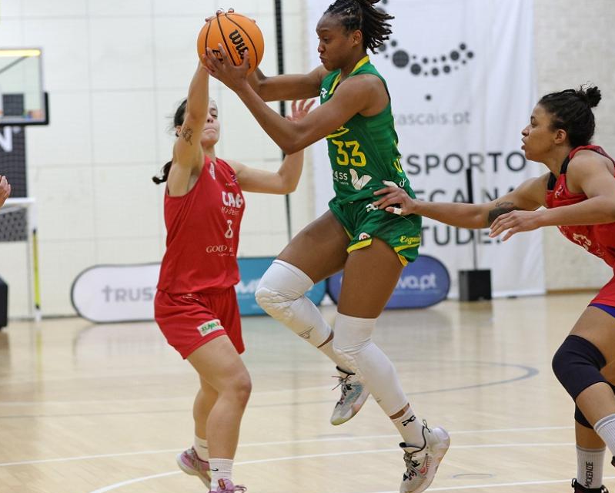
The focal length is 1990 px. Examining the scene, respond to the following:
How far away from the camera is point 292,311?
8.35 metres

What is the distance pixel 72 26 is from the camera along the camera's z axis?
32296 millimetres

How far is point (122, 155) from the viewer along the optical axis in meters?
32.5

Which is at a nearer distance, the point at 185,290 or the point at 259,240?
the point at 185,290

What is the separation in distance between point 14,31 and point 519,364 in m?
17.0

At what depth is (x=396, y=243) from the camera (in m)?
7.99

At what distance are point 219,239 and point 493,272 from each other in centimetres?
2557

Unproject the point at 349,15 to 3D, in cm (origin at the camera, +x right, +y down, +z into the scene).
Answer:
(17, -91, 787)

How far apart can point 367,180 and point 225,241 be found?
0.79 m

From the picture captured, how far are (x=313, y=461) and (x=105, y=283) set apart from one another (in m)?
18.4

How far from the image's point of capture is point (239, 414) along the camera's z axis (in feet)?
26.4

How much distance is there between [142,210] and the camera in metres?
32.5

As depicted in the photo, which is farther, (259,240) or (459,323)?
(259,240)

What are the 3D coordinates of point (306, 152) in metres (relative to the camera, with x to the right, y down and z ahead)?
(-0.01, -1.52, 32.01)

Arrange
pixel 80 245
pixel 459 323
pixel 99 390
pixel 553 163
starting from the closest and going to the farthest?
pixel 553 163, pixel 99 390, pixel 459 323, pixel 80 245

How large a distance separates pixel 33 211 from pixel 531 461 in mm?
20247

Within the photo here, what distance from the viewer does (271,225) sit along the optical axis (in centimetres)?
3244

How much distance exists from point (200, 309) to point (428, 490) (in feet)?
4.32

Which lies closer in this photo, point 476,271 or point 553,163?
point 553,163

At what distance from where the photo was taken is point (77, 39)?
3227 centimetres

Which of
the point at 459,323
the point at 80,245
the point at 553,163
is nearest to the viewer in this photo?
the point at 553,163

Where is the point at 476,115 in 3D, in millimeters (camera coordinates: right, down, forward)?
(2845, -2205, 33455)

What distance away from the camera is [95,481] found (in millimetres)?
9393
